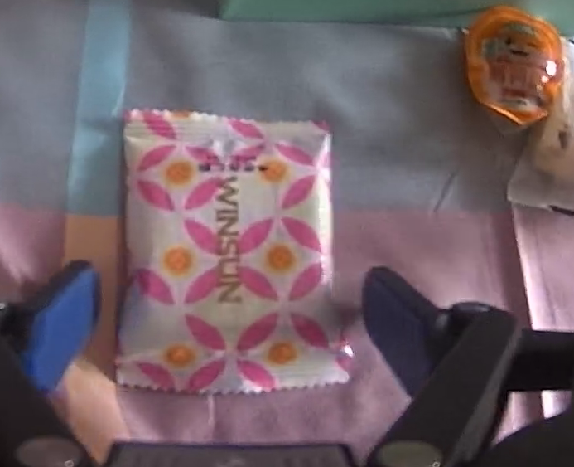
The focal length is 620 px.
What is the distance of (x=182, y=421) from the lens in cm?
15.5

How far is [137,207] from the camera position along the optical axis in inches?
6.45

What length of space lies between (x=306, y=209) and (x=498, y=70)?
86mm

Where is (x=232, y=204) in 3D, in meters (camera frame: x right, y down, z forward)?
(-0.015, -0.008, 0.165)

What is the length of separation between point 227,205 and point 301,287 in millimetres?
30

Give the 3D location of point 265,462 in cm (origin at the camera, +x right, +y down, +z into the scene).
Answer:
(-0.2, 2.5, 6.5)

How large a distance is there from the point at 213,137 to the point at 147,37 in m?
0.05

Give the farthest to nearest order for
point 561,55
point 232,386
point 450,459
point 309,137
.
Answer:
point 561,55
point 309,137
point 232,386
point 450,459

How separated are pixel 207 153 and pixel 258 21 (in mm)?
59

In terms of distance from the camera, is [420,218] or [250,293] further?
[420,218]

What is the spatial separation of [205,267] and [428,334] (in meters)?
0.07

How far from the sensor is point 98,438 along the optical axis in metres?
0.15

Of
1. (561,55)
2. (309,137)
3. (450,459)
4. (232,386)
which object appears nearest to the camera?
(450,459)

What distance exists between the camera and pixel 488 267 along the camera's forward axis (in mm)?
186

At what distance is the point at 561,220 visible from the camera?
19.6cm

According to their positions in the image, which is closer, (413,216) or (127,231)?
(127,231)

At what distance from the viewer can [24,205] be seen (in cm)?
16.7

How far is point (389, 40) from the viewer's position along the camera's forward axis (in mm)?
206

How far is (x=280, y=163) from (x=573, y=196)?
0.327ft

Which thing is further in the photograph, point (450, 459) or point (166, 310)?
point (166, 310)

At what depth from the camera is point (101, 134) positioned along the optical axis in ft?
0.58

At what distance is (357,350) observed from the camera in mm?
170

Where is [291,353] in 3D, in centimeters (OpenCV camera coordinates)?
(0.1, 3.1, 15.8)
